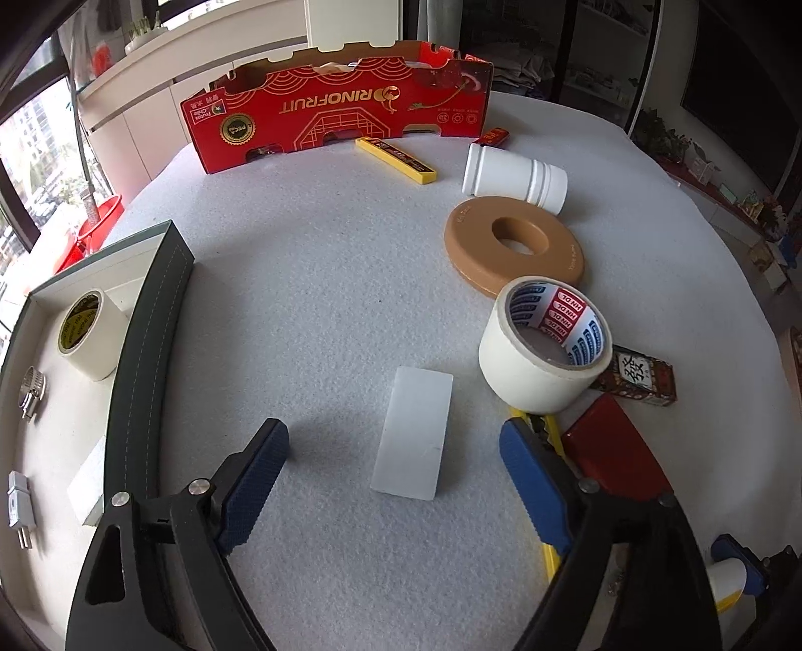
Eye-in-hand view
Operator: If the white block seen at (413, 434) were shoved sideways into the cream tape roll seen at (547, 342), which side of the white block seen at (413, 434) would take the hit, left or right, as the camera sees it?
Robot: Right.
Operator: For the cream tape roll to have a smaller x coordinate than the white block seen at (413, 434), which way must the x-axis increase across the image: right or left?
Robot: Left.
